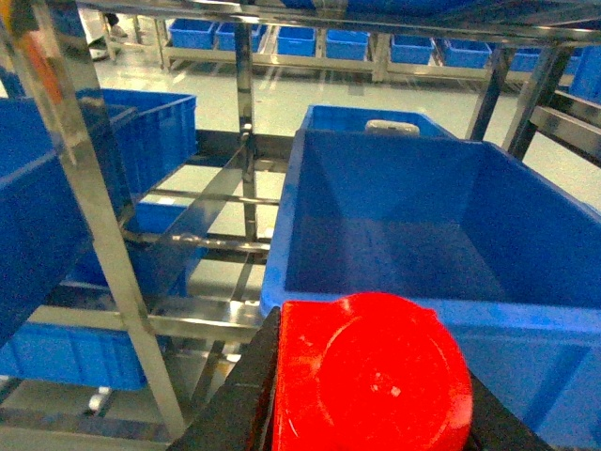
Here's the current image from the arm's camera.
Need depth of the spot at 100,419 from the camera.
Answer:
About 77.3 cm
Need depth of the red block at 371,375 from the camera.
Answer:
About 6.3 cm
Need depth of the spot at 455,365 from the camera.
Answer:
About 6.3 cm
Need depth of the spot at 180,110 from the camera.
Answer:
About 97.2 cm
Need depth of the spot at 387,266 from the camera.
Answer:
About 61.5 cm
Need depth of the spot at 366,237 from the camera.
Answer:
About 68.7 cm
